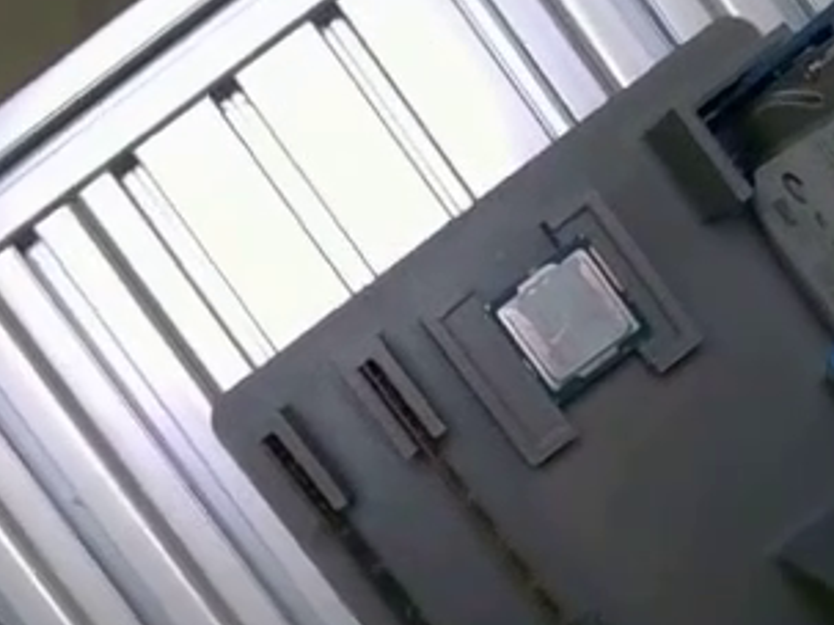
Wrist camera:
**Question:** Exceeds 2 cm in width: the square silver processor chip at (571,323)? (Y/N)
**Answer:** Y

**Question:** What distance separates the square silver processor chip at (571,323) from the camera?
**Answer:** Around 32.1 cm

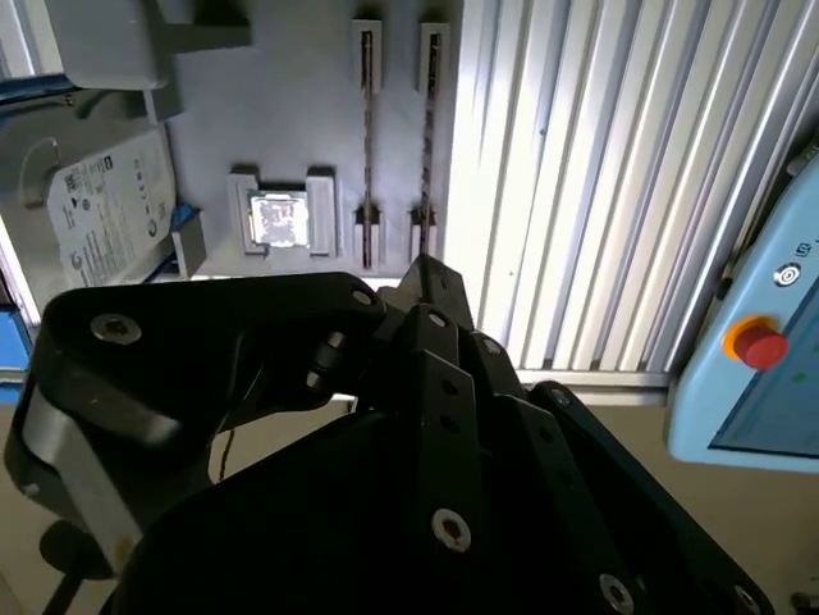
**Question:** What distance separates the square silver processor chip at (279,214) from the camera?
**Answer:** Around 31.4 cm

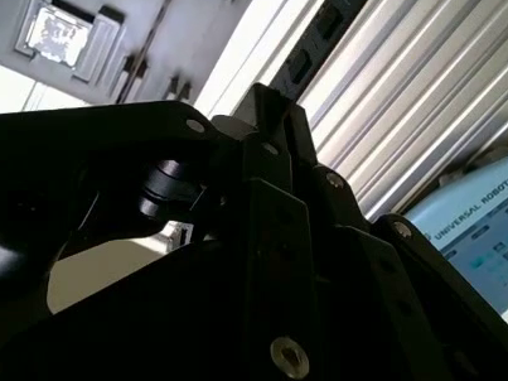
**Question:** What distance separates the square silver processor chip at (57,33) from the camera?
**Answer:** Around 33.7 cm

